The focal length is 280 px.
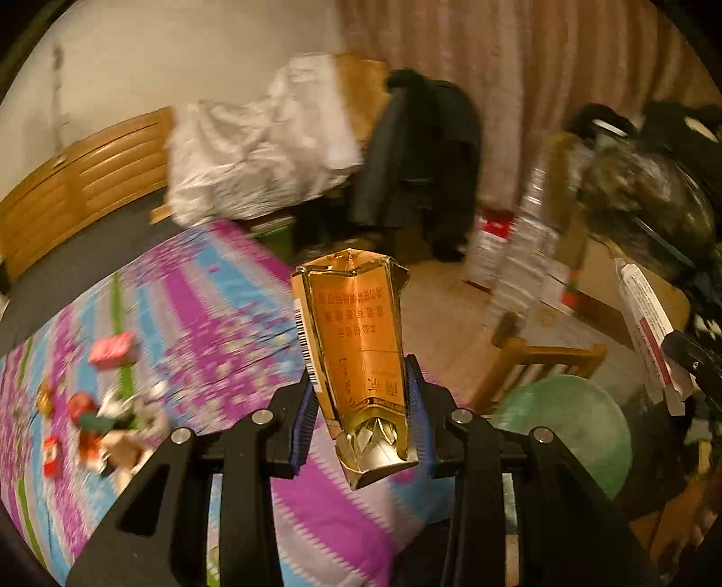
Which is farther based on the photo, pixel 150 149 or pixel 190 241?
pixel 150 149

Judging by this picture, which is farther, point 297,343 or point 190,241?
point 190,241

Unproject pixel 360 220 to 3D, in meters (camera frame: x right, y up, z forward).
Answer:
(-0.014, 0.349, 1.195)

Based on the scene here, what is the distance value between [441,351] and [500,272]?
41.1 cm

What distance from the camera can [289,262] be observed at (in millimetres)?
1425

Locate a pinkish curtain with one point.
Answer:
(519,68)

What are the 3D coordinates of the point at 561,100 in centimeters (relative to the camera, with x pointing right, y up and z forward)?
(87.6, 87.6, 74.3)

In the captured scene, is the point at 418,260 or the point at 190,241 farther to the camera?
the point at 418,260

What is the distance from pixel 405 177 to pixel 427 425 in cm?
115.0

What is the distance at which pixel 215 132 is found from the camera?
105.3 centimetres

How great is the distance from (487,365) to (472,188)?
0.786 m

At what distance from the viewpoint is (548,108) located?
32.70 inches

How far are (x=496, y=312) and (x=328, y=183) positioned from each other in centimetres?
100.4

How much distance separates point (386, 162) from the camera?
1.038 meters

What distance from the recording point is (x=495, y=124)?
0.923 metres

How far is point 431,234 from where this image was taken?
144.0 cm

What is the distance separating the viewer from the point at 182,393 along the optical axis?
0.356 meters

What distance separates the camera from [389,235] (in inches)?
57.71
